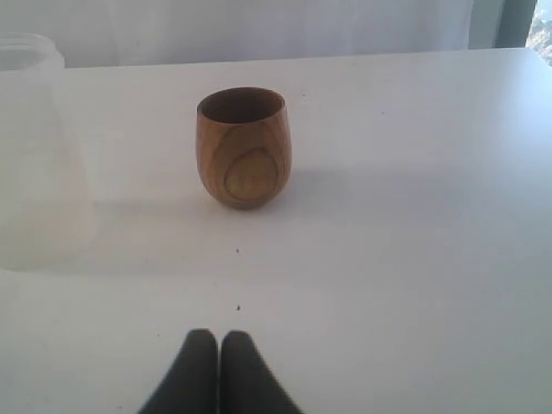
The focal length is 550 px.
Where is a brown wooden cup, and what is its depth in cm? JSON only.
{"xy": [243, 146], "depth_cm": 41.9}
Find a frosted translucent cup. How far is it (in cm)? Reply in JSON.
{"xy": [1, 154], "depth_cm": 35.7}
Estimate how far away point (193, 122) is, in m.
0.634
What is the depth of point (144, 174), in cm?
54.5
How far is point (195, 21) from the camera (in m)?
0.763
